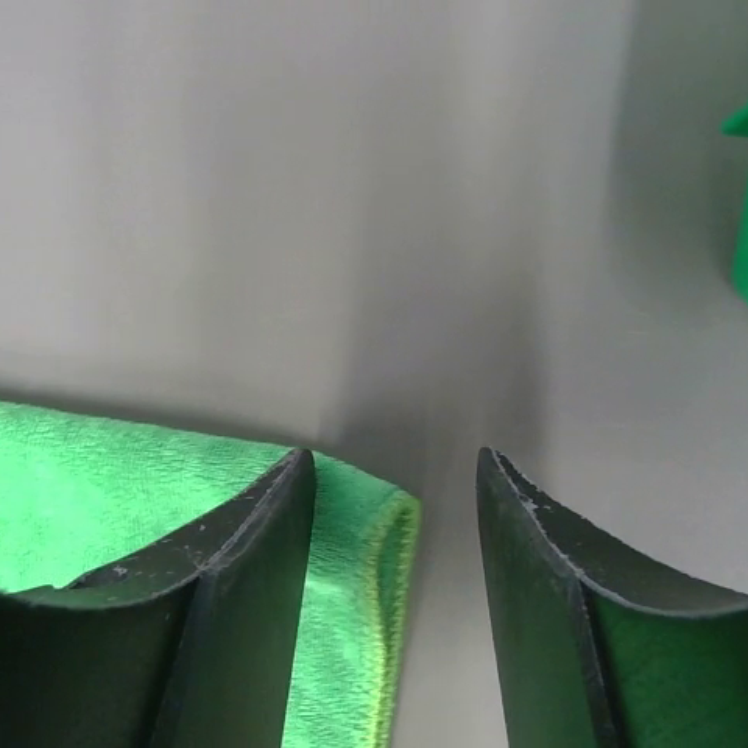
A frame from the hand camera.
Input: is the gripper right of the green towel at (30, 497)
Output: yes
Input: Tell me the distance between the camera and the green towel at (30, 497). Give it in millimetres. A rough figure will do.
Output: 166 mm
